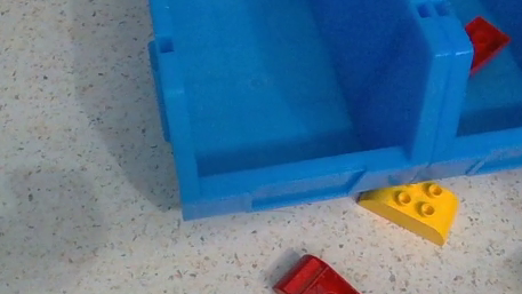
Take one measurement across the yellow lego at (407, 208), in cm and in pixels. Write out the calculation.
Physical size ≈ 3.1 cm
Opposite edges: (400, 224), (420, 183)
Apparent size = √((420 − 400)² + (224 − 183)²) = 46 px
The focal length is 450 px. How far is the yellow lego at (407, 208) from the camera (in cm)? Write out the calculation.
Depth = focal length × physical size / apparent size = 450 × 3.1 / 46 = 30.3 cm
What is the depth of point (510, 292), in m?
0.292
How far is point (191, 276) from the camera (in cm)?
29.6
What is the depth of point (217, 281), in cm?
29.5
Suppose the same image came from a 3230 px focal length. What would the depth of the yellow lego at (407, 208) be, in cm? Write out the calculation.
Depth = focal length × physical size / apparent size = 3230 × 3.1 / 46 = 217.7 cm
